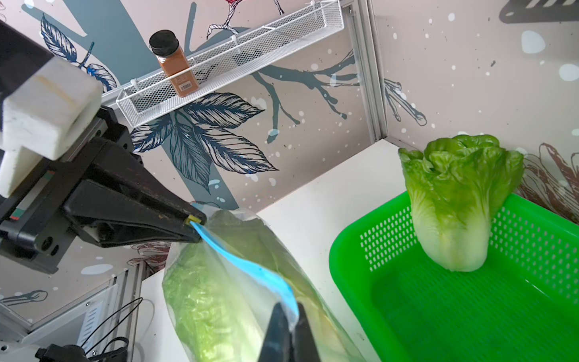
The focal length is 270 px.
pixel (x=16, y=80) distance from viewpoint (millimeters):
100
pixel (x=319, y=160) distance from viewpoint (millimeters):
785
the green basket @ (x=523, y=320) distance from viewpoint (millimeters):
349
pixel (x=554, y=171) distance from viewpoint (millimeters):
438
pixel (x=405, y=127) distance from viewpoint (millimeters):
711
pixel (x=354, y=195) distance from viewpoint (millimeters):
624
